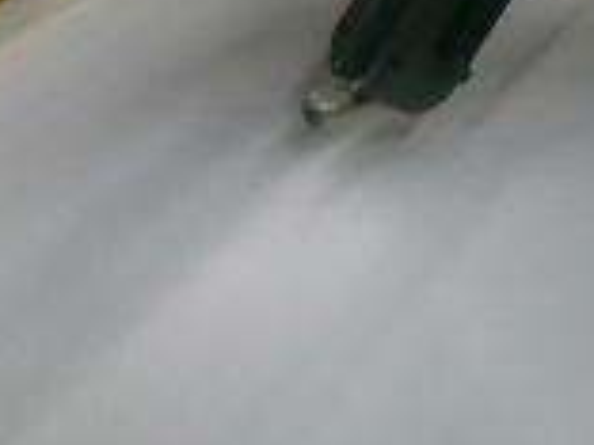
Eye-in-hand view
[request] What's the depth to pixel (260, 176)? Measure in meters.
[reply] Around 0.228 meters.
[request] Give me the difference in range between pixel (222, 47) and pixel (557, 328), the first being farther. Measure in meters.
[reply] Around 0.063 meters.
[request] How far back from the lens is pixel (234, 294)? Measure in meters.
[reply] Around 0.198 meters.
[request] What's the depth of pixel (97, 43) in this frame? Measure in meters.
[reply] Around 0.262 meters.
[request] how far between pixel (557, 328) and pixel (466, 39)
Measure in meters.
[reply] Around 0.074 meters.
